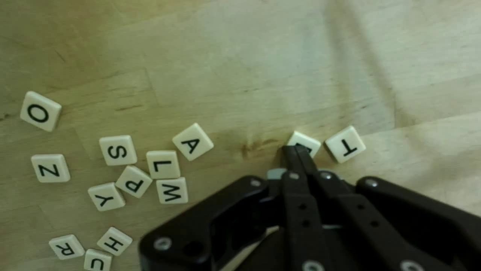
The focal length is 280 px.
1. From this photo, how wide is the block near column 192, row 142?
0.8 inches
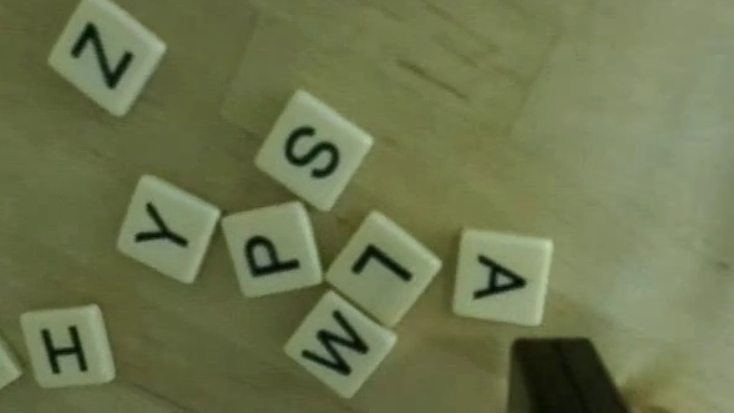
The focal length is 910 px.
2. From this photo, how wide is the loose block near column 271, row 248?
0.7 inches
